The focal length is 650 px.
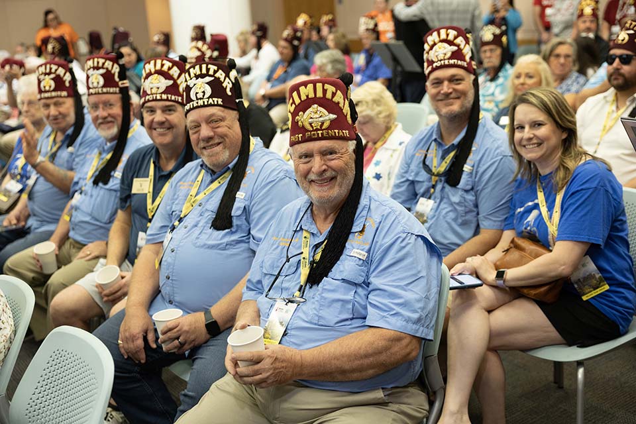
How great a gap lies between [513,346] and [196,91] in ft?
5.45

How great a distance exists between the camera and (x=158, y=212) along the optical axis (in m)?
2.99

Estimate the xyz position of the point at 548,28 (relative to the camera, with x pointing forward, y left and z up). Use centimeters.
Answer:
(973, -344, 274)

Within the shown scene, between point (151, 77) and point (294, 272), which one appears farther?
point (151, 77)

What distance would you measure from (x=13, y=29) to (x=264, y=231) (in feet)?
54.7

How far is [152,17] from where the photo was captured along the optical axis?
59.4 feet

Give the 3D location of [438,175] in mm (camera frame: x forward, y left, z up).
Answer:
(3006, -555, 170)

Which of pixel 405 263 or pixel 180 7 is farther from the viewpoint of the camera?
pixel 180 7

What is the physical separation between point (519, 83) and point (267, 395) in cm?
341

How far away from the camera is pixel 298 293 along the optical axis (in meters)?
2.10

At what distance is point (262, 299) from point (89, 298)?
141 cm

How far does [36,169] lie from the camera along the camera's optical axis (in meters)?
4.09

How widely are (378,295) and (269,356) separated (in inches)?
14.6

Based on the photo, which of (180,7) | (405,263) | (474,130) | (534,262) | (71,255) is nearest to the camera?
(405,263)

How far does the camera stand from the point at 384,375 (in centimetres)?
196

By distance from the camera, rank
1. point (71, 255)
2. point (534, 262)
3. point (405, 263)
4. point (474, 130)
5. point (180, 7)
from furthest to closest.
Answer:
point (180, 7) → point (71, 255) → point (474, 130) → point (534, 262) → point (405, 263)

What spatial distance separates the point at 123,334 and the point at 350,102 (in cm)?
134

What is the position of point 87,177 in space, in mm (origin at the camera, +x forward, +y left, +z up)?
(3889, 1375, 204)

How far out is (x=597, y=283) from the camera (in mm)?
2383

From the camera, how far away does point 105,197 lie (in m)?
3.73

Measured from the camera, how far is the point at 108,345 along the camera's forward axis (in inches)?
107

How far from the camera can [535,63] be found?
181 inches

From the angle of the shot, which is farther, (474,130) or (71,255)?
(71,255)
